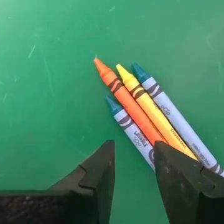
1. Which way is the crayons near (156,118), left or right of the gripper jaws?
right
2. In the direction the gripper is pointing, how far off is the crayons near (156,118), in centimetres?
1.8 centimetres
